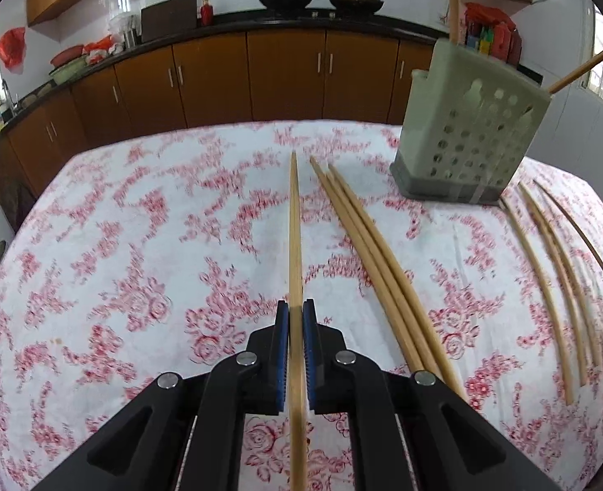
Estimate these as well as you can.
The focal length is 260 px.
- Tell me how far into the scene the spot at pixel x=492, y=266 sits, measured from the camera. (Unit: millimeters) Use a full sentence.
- The depth of the spot at pixel x=492, y=266 is 170 mm.
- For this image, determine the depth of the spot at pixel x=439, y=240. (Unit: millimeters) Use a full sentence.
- The distance from the camera to the spot at pixel x=439, y=240 is 186 mm.
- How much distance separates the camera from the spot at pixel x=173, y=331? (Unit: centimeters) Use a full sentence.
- From the viewpoint of this photo, the spot at pixel x=173, y=331 is 13.5 cm away.
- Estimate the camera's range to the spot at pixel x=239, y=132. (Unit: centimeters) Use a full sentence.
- From the lens, the spot at pixel x=239, y=132 is about 28.1 cm away.
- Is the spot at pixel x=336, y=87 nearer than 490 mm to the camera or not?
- no
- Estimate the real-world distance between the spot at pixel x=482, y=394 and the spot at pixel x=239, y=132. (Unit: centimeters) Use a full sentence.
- Between the spot at pixel x=482, y=394 and the spot at pixel x=239, y=132, the distance is 34.2 cm.
